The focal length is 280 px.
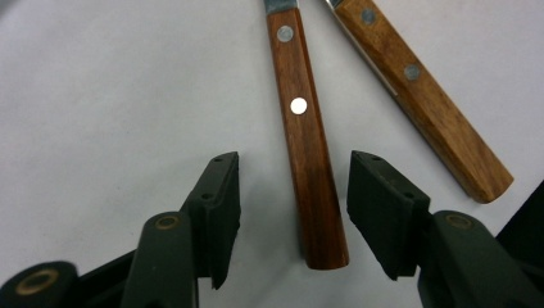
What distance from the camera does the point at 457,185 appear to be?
0.117m

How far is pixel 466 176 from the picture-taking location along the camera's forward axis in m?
0.109

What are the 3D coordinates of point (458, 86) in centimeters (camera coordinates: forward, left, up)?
(11.9, -8.0, 2.9)

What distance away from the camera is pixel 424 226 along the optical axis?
6.6 cm

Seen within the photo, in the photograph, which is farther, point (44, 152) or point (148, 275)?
point (44, 152)

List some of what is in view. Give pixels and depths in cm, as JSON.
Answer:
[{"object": "knife handle", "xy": [308, 179], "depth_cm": 10.4}, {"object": "fork handle", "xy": [424, 96], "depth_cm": 10.6}]

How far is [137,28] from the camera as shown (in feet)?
0.361

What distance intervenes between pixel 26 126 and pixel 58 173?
0.022 metres

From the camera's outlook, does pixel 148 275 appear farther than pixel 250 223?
No

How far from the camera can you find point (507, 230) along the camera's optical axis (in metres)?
0.119

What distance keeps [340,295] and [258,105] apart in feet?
0.273

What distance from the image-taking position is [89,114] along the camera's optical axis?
107mm

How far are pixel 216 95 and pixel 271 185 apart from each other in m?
0.042

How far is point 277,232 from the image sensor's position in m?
0.111

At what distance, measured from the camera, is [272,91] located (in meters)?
0.113

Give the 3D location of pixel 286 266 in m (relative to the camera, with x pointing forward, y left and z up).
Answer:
(0.111, -0.006, -0.044)
